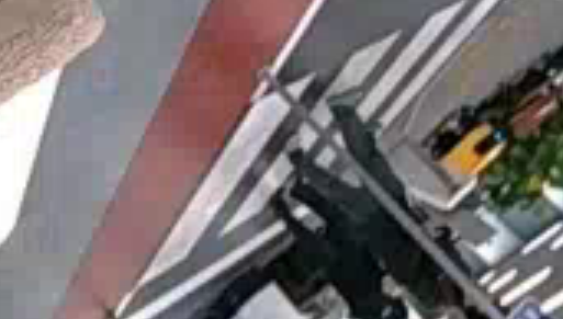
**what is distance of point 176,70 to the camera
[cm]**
293 cm or so.

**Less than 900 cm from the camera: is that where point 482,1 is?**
Yes.

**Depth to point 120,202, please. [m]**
Around 3.69 m.

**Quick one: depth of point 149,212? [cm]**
Close to 421 cm.

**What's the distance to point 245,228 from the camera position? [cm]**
It's about 651 cm away.

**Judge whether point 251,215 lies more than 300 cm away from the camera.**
Yes.

